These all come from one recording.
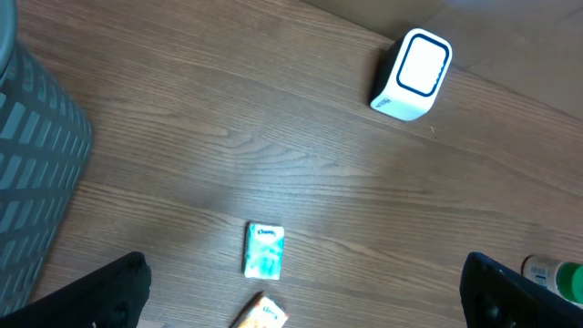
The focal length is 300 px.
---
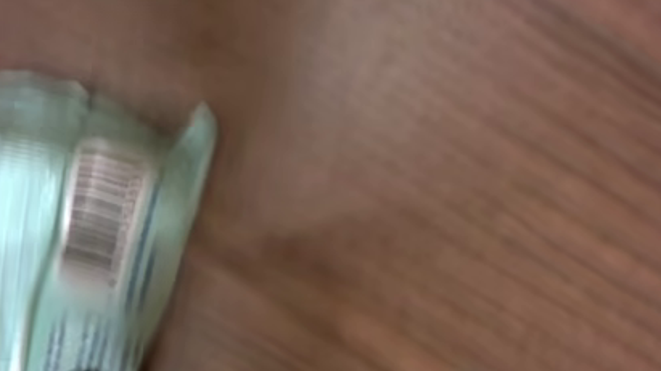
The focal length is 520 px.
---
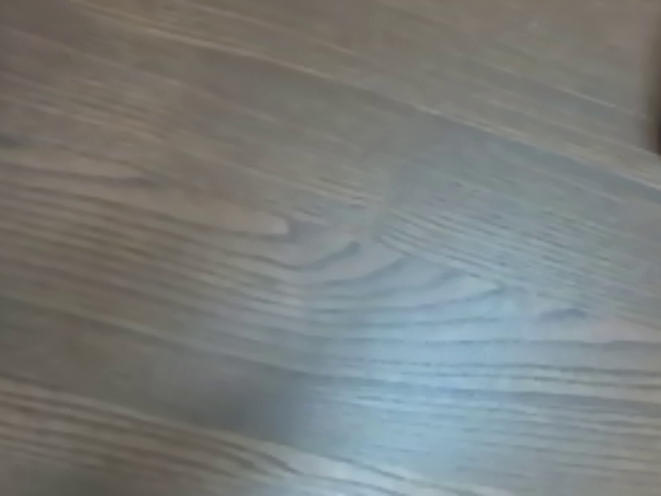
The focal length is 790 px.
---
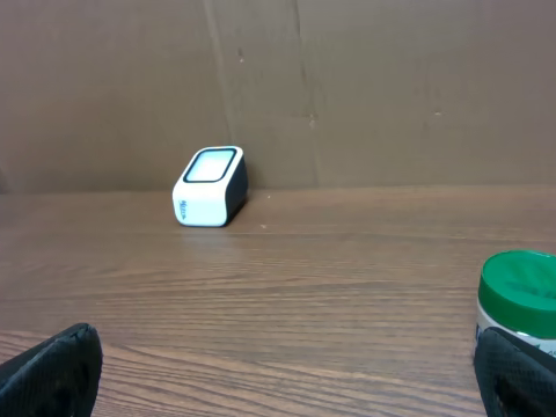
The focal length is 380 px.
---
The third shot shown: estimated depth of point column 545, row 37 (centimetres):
50.0
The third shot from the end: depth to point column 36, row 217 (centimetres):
10.9
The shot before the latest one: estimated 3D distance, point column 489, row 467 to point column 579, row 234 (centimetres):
15.5
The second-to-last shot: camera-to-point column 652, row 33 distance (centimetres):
50.8
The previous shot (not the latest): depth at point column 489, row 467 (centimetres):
44.7
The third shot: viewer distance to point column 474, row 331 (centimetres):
46.1
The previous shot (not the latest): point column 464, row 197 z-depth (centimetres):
47.5
